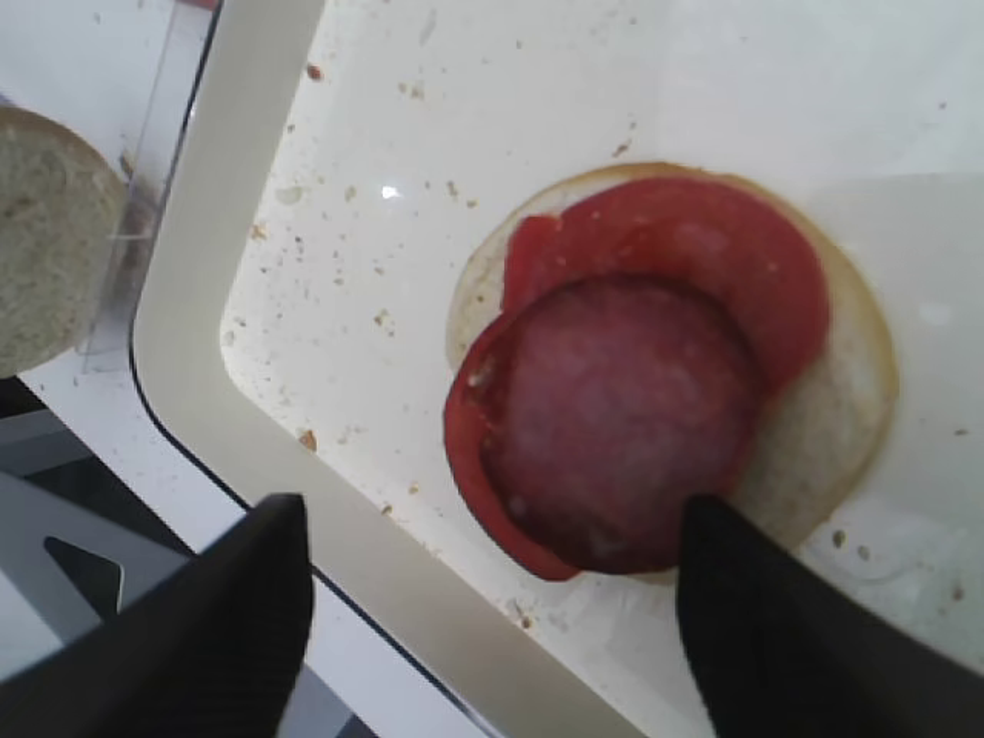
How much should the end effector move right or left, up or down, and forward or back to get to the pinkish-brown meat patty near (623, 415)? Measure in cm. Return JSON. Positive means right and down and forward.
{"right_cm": 2.4, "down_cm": -1.2, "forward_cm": 2.4}
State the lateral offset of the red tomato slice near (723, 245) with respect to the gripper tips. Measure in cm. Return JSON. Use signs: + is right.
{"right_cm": 4.1}
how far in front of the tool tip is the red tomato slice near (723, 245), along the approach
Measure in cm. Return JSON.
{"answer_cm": 3.3}
